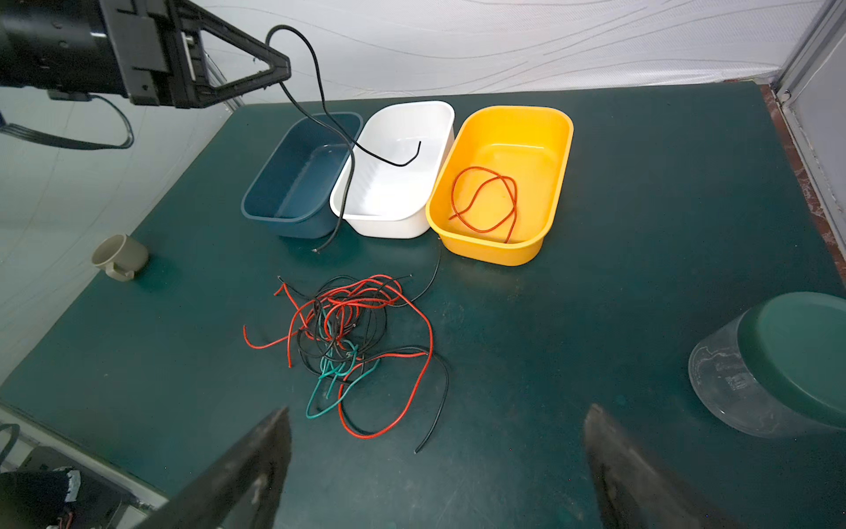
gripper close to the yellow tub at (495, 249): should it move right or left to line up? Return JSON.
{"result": "right"}

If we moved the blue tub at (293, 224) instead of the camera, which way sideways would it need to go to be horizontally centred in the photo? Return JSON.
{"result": "right"}

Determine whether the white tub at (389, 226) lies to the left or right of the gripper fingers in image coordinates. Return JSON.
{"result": "left"}

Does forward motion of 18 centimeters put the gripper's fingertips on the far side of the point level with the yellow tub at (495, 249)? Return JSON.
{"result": false}

